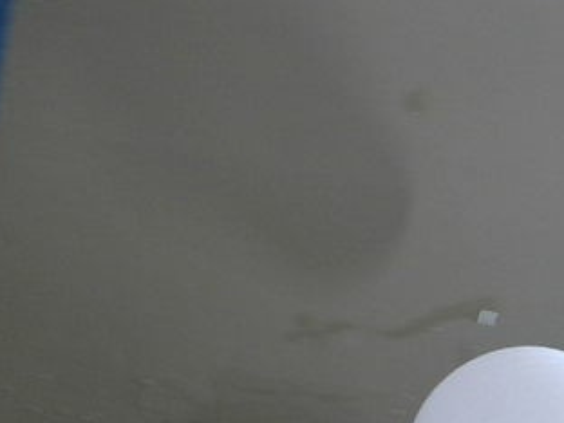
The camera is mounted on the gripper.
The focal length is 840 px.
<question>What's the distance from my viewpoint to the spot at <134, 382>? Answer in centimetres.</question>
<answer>30</answer>
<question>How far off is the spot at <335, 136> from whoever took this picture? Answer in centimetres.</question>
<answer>29</answer>
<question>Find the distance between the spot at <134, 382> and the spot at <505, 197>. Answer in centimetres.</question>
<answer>15</answer>
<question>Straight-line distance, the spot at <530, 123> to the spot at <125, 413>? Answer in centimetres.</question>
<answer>18</answer>
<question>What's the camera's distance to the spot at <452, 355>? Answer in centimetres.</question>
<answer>30</answer>
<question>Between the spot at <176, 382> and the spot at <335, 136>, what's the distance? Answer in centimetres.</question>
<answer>10</answer>
